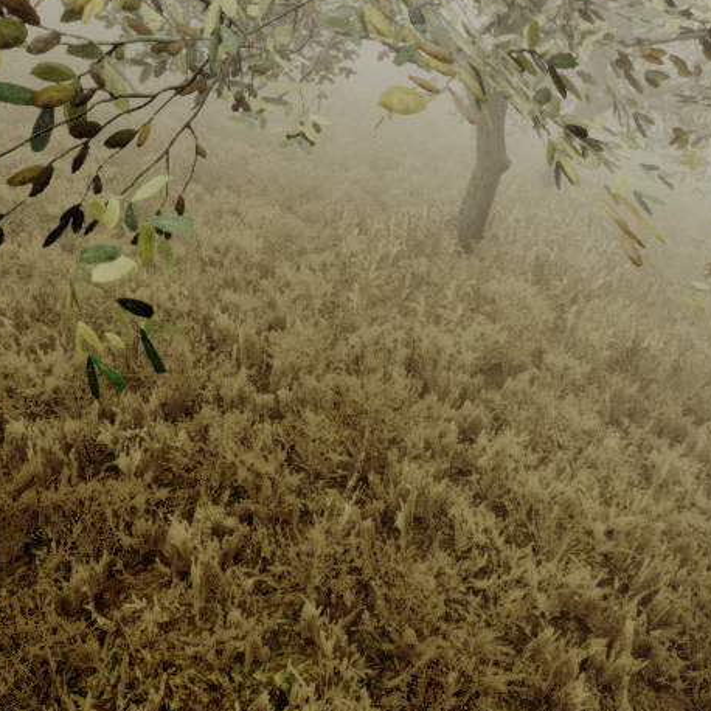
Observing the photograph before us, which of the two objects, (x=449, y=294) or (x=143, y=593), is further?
(x=449, y=294)

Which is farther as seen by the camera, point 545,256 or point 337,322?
point 545,256

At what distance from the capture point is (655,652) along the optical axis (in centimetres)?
288

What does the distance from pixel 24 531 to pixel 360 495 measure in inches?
76.5

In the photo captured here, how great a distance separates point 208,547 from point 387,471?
1.25 metres

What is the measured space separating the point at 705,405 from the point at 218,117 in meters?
11.0

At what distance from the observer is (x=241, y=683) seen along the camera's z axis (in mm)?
2675

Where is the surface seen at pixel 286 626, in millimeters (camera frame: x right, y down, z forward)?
(-363, 1449, 2917)

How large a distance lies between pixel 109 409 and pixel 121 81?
2417 millimetres

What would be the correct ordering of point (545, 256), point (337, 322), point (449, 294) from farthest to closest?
1. point (545, 256)
2. point (449, 294)
3. point (337, 322)

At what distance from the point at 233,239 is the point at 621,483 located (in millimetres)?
4520

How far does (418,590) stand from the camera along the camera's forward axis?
2580mm

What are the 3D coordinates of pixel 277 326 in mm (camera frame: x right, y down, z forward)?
(-800, -325, 5214)

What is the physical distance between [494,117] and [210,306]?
4539 mm

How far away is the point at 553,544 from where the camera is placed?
10.5 ft

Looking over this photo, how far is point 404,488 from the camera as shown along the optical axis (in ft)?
11.4

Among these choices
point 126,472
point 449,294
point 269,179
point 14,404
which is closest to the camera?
point 126,472

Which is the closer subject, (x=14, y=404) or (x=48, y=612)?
(x=48, y=612)

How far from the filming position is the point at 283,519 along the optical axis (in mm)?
3455

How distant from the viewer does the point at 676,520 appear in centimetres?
343

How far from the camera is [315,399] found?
4.20 m

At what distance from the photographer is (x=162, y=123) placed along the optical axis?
10.4m

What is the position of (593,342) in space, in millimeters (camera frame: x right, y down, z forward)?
(2487, -154, 5050)
